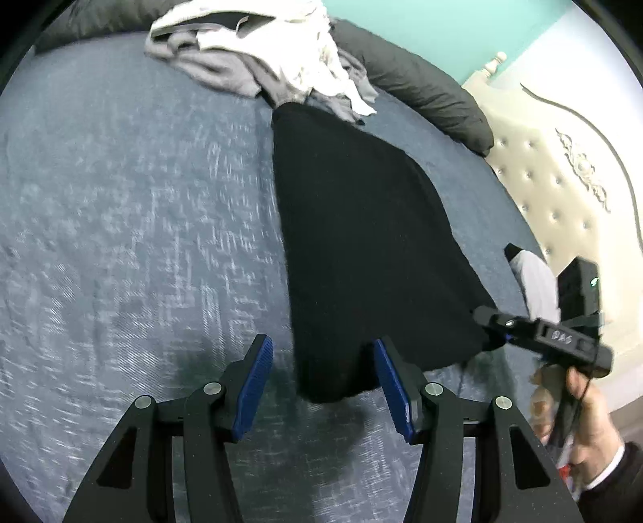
Input: Could you check which is nearer to the camera, the spot at (285, 143) or the spot at (367, 362)?
Output: The spot at (367, 362), it seems.
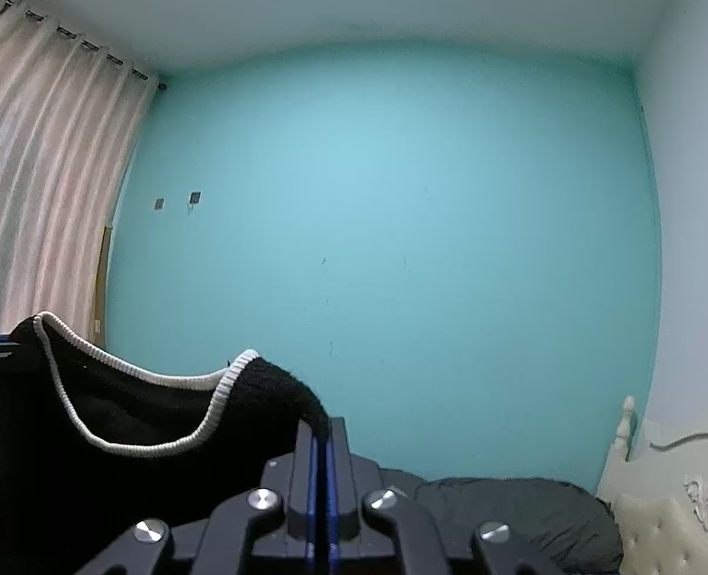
Input: Could you check which is nearer to the camera, the spot at (313, 249) or the spot at (568, 346)?
Output: The spot at (568, 346), it seems.
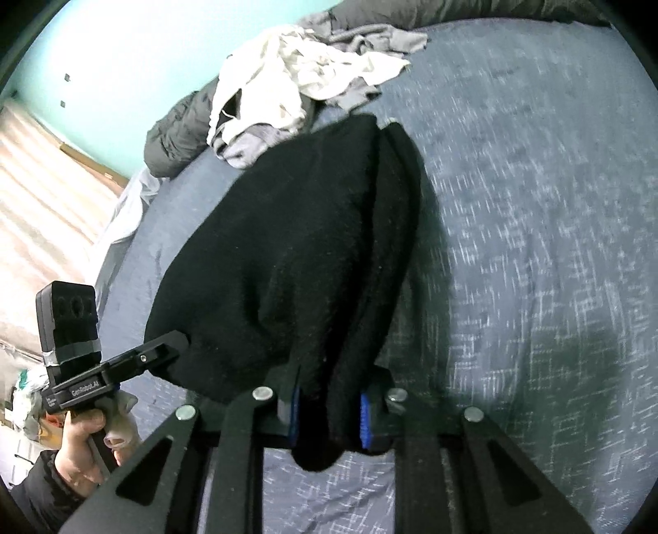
Input: Could you check which is nearer to the camera, the spot at (237, 158) or the spot at (148, 176)?
Output: The spot at (237, 158), it seems.
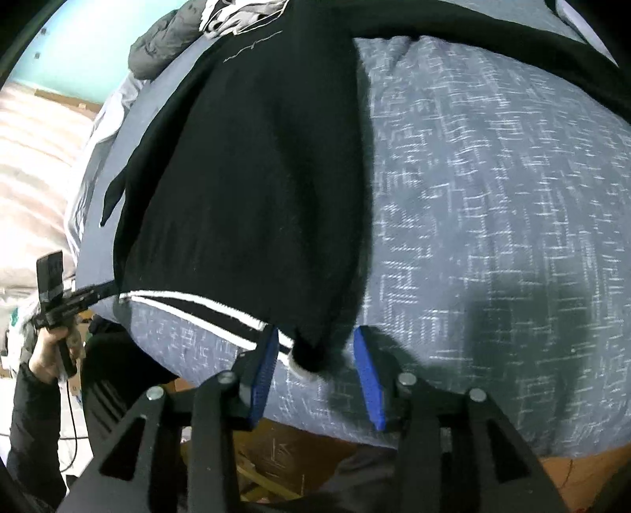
Input: Could you check which is nearer to the camera, the spot at (270, 79) or the spot at (442, 366)?
Output: The spot at (442, 366), it seems.
